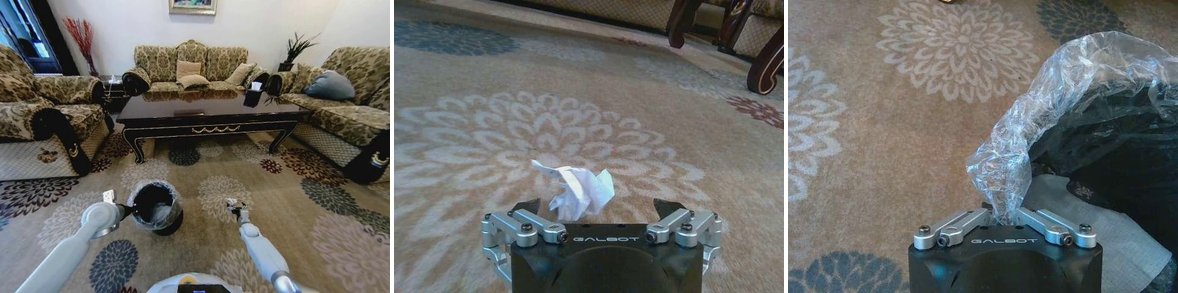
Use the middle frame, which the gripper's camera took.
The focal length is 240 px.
<question>Which is the more distant of the white tissue at (574, 192) and the carpet at (486, 122)?</question>
<answer>the carpet</answer>
<question>Is point (451, 188) nearer to the point the photo was taken from than point (570, 20)?</question>
<answer>yep</answer>
<question>depth of point (423, 107)
(Unit: mm) A rough figure will do. Write numbers in words.</question>
<answer>three hundred fifty-nine millimetres</answer>
<question>Give me the range from the camera to point (410, 184). (Unit: mm) A rough figure will do. Write numbers in words.</question>
<answer>two hundred thirty-eight millimetres</answer>
<question>Check whether the distance from the camera to point (750, 50) is below 800 millimetres.</question>
<answer>nope</answer>
<question>How far away from the viewer does point (489, 193) sit in mm? A rough figure will do. Write numbers in words.</question>
<answer>two hundred forty-eight millimetres</answer>
<question>Depth of point (423, 27) from the viewer in mm? A rough figure will do. Write numbers in words.</question>
<answer>seven hundred twenty-five millimetres</answer>
